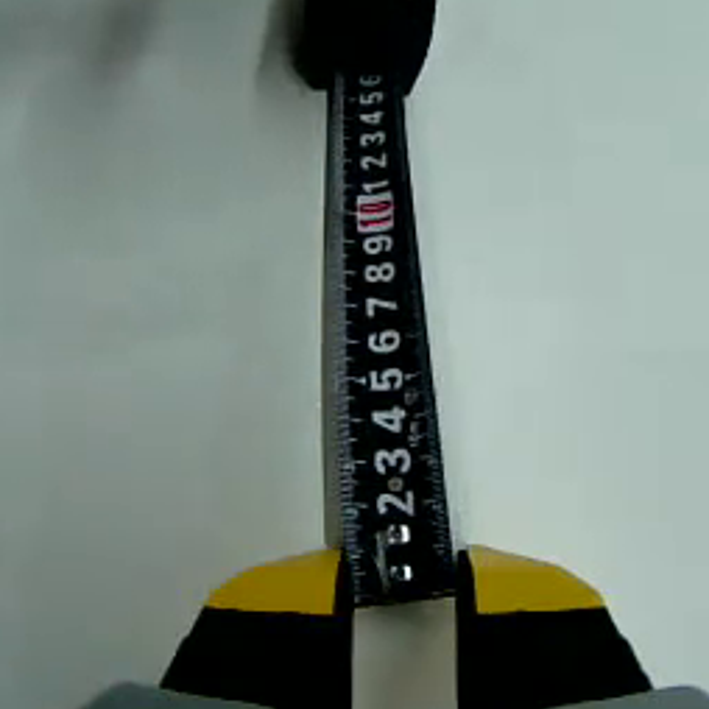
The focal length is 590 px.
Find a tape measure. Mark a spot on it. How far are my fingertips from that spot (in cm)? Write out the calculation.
Where the fingertips would meet: pixel (427, 543), depth ≈ 12.5 cm
Tape measure: pixel (383, 392), depth ≈ 13.3 cm
Ahead = object depth − fingertip depth = 13.3 − 12.5 = 0.8 cm
Right of the fingertips ≈ -1.0 cm
Down from the fingertips ≈ -3.5 cm
Distance = √(ahead² + right² + down²) = √(0.8² + (-1.0)² + (-3.5)²) = 3.7 cm
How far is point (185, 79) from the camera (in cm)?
20.0
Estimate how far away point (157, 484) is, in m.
0.128
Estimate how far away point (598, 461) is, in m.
0.145
